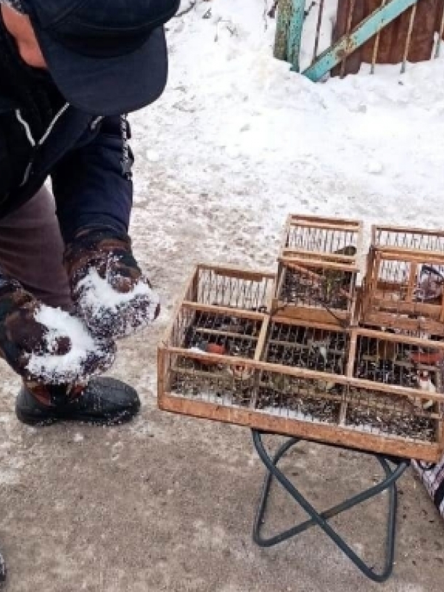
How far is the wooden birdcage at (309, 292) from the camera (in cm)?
229.3
